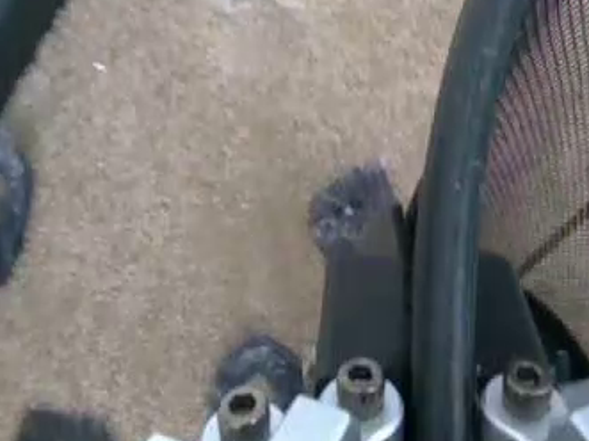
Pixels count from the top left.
Q1. Depth of pixel x=433, y=312 from the viewer?
A1. It's about 93 millimeters away.

Q2. Which of these is closer to the viewer: pixel x=427, y=306 or pixel x=95, y=429?
A2. Looks like pixel x=427, y=306.

Q3. Is pixel x=59, y=86 more than 800 millimeters from where the picture was taken? Answer yes or no.
A3. no

Q4. Relative to the camera, is pixel x=390, y=304 nearer than pixel x=105, y=361? Answer yes or no.
A4. yes

Q5. Guess how far pixel x=130, y=152 is from the lens.
A5. I'd say 369 millimeters.

Q6. how far between pixel x=427, y=306 and pixel x=59, y=86
A6. Around 333 millimeters.

